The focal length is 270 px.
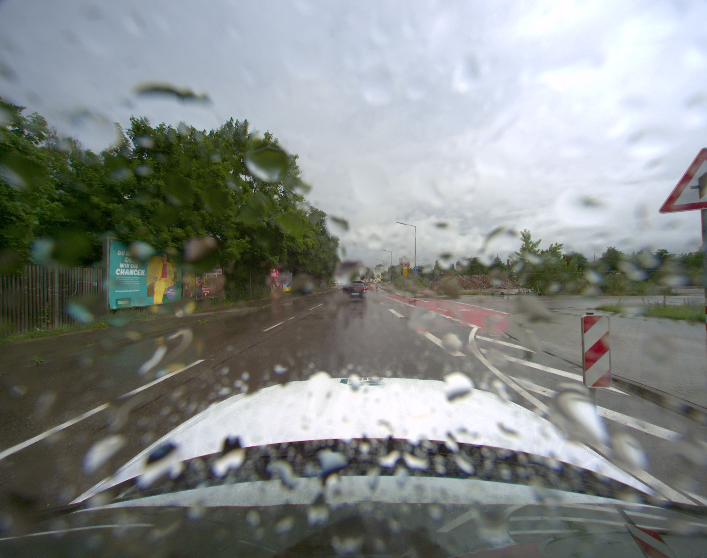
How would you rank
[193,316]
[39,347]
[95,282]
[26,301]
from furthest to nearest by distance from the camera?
[193,316]
[95,282]
[26,301]
[39,347]

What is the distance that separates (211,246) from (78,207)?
4.55 m

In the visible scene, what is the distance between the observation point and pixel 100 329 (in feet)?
28.3

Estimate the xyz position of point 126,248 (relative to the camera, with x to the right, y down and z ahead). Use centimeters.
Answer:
(-873, -116, 1042)

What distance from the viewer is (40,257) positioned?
7847 millimetres

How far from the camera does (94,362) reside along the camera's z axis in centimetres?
930

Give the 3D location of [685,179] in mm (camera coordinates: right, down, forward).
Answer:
(4126, -1222, 3193)

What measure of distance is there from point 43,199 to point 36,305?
10.4ft

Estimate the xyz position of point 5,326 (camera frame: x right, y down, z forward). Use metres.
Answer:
(-9.15, 1.23, 7.18)

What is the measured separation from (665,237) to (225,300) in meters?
18.5

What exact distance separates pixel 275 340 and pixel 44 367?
4369 mm

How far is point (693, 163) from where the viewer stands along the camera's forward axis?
3.16 m

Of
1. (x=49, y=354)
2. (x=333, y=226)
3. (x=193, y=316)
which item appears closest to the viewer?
(x=49, y=354)

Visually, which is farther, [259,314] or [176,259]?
[259,314]

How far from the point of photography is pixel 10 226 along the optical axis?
6.79 metres

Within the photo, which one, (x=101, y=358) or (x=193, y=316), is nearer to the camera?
(x=101, y=358)

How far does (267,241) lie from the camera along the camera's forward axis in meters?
17.5

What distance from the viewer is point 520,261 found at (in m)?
26.2

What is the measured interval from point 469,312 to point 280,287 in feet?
68.1

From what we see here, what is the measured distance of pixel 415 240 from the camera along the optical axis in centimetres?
3926

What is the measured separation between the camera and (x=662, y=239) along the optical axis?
11.6ft

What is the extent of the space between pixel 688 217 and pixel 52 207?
14662mm

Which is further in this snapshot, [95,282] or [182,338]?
[182,338]
